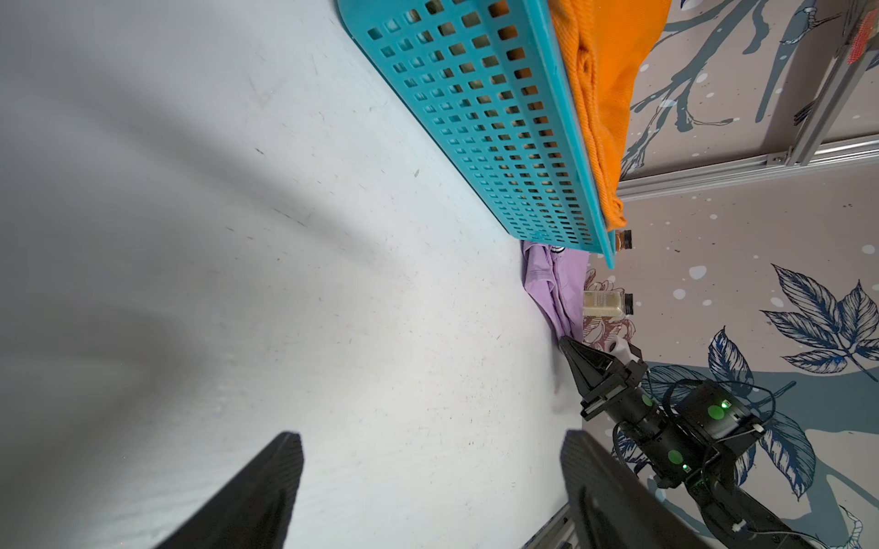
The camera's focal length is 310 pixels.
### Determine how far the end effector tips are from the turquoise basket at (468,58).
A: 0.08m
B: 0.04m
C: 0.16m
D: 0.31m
C

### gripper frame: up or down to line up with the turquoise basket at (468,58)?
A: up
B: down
A

